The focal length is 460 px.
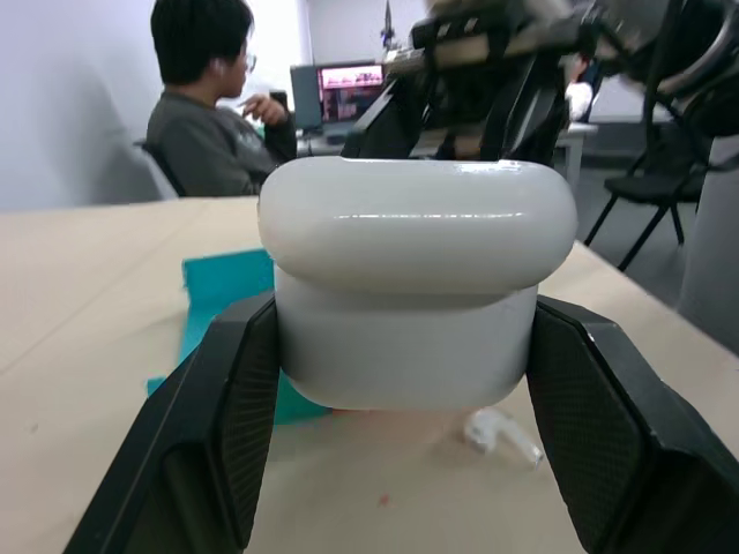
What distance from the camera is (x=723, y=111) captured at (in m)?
0.30

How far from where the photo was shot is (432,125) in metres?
0.20

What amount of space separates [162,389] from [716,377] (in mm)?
318

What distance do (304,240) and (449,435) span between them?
0.18m

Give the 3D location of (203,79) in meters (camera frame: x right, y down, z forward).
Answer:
(-0.359, -0.444, 0.991)

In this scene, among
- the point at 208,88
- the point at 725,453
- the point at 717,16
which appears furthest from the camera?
the point at 208,88

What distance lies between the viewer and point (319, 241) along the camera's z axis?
0.242ft

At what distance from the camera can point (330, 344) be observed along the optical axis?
8.5 cm

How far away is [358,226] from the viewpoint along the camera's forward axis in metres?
0.07

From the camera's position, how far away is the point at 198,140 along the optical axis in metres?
0.98

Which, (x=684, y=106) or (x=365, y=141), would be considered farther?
(x=684, y=106)

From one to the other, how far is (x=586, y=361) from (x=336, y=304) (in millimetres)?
42

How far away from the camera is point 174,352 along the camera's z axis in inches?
12.98

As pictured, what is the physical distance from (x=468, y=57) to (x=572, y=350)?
13.4cm

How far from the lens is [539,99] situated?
15.5cm

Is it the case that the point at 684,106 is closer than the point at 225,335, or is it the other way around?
the point at 225,335

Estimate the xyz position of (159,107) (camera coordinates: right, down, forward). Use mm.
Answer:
(-454, -380, 988)

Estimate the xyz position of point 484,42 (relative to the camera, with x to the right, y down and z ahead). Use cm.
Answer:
(4.2, -8.7, 16.4)

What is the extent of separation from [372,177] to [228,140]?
1042 mm

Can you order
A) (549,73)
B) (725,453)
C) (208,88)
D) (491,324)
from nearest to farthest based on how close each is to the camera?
1. (725,453)
2. (491,324)
3. (549,73)
4. (208,88)

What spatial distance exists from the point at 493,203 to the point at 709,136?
1.121ft

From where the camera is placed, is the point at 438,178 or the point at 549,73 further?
the point at 549,73

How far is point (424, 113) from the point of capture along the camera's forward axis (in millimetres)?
193
